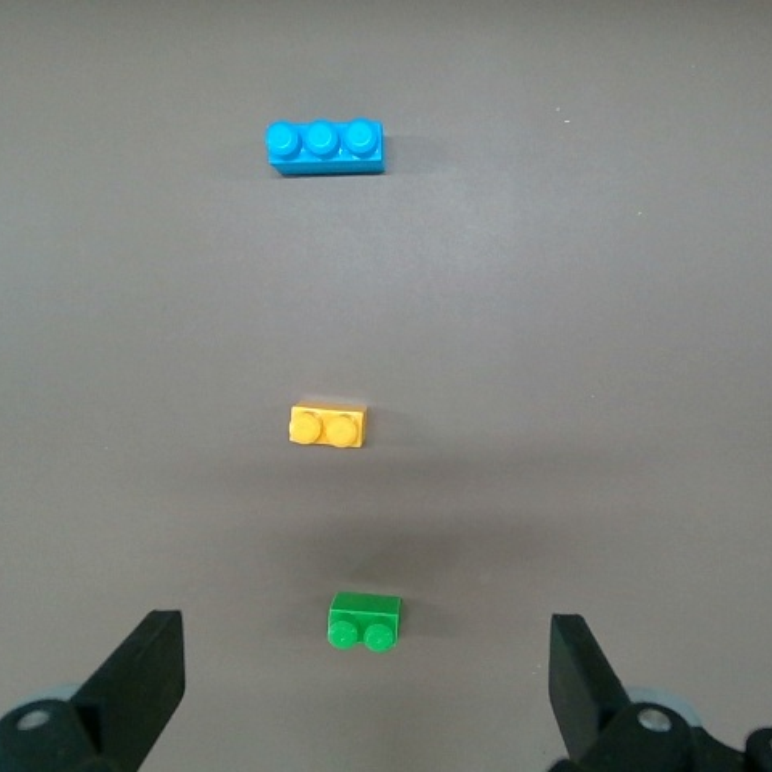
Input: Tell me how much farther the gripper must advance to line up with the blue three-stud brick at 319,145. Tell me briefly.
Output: The approach-axis offset between the TCP and the blue three-stud brick at 319,145 is 14.4 inches.
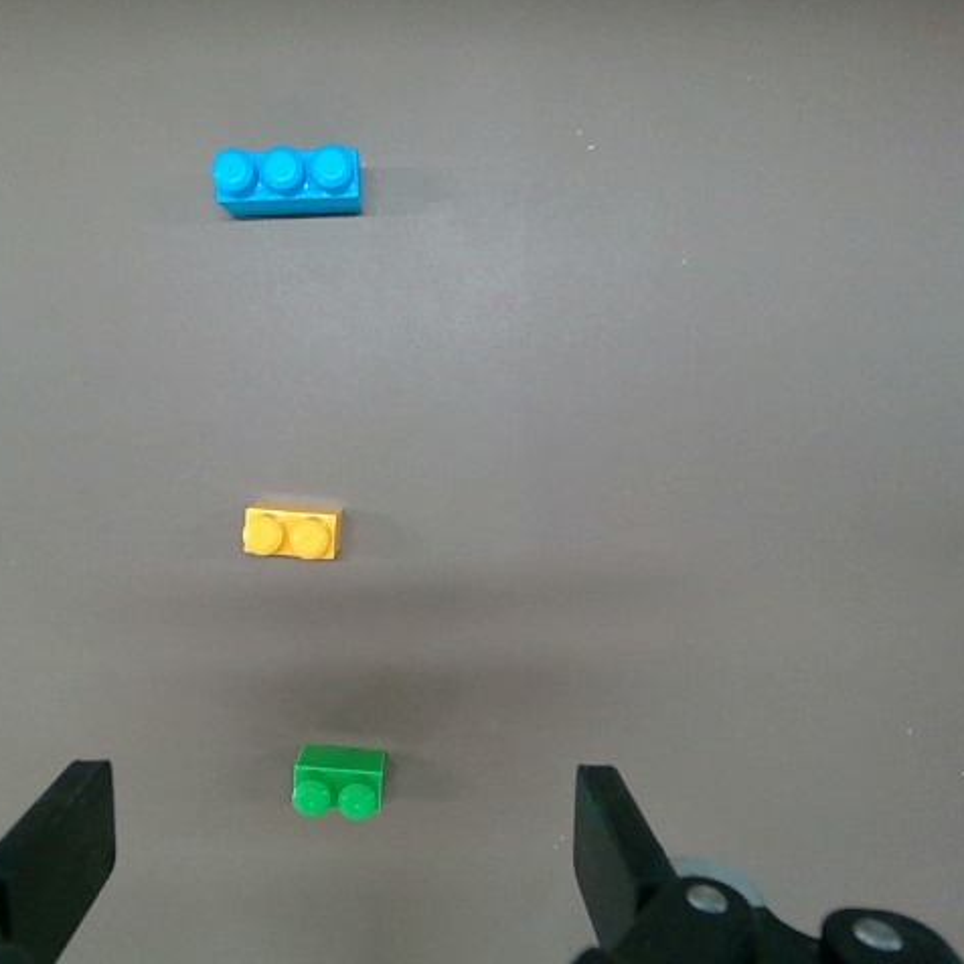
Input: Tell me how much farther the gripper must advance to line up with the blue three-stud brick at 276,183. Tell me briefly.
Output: The approach-axis offset between the TCP and the blue three-stud brick at 276,183 is 14.4 inches.
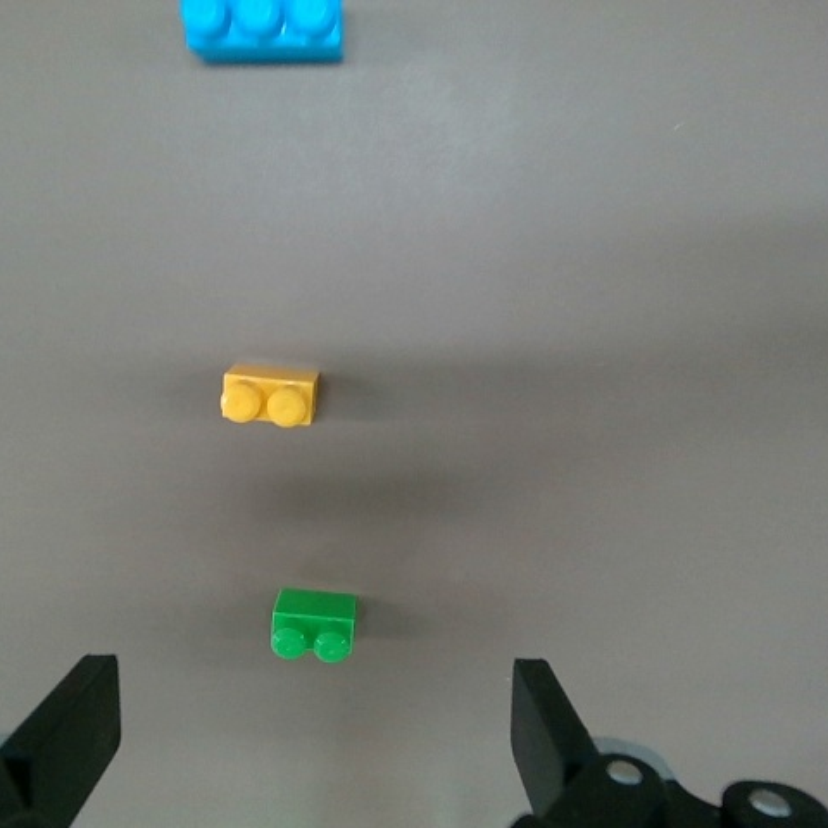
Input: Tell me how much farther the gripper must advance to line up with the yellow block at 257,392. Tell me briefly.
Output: The approach-axis offset between the TCP and the yellow block at 257,392 is 11.6 inches.
